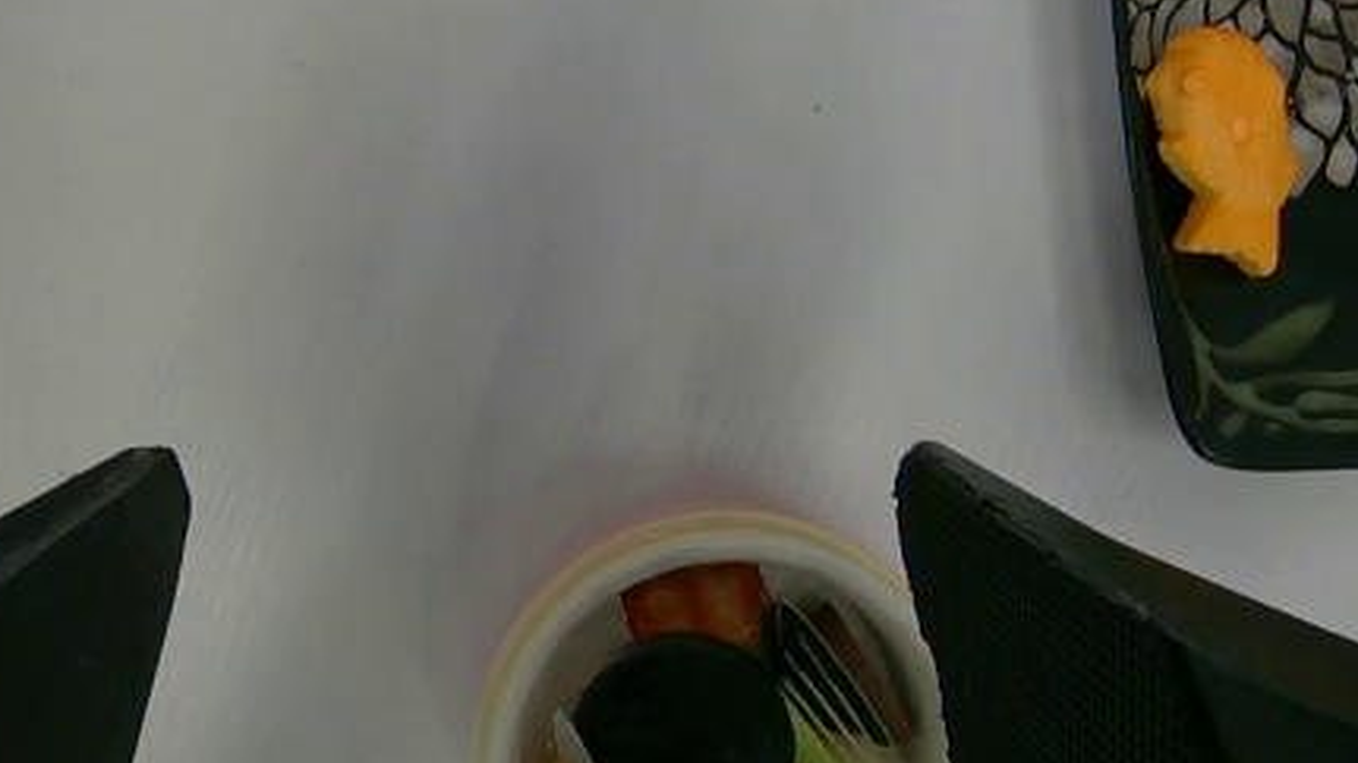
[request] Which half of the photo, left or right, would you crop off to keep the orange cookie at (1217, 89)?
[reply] Left
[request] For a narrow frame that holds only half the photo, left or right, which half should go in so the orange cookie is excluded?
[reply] Left
